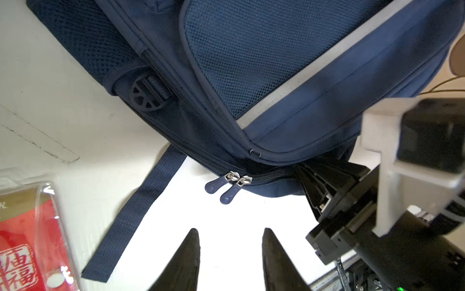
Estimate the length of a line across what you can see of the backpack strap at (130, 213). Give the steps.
True size: about 2.3 cm
Edges: (122, 208), (141, 220)
Apparent size = sqrt((141 - 122)^2 + (220 - 208)^2) = 22 px
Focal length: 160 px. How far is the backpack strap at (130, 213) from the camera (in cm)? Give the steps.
Depth = focal length * true size / apparent size = 160 * 2.3 / 22 = 16.7 cm
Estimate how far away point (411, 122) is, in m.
0.09
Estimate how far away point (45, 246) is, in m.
0.15
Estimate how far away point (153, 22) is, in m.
0.12
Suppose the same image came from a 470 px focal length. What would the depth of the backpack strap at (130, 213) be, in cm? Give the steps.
Depth = focal length * true size / apparent size = 470 * 2.3 / 22 = 49.1 cm
